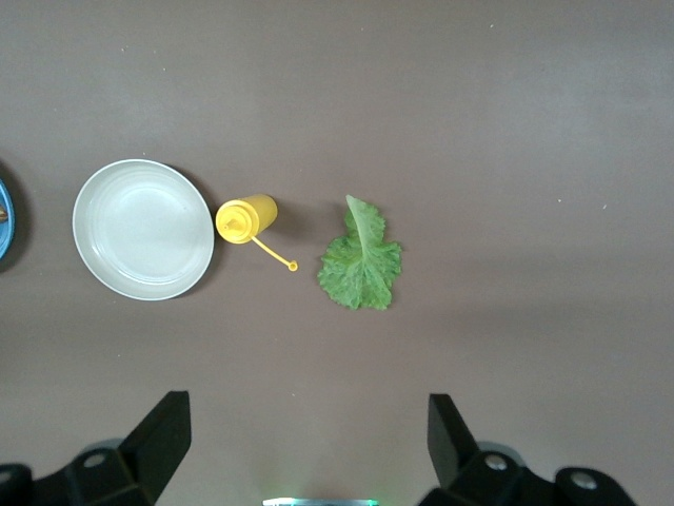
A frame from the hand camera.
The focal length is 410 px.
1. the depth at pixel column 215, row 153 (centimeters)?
56.1 centimetres.
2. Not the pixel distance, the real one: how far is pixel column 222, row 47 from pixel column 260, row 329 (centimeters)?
39.5 centimetres.
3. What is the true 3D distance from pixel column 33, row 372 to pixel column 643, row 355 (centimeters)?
94.9 centimetres.
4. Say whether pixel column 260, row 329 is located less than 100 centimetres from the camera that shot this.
Yes.
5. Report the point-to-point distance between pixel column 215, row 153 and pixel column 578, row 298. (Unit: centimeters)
56.2 centimetres.
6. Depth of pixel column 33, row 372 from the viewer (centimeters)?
64.0 centimetres.
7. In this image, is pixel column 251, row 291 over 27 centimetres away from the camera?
Yes.
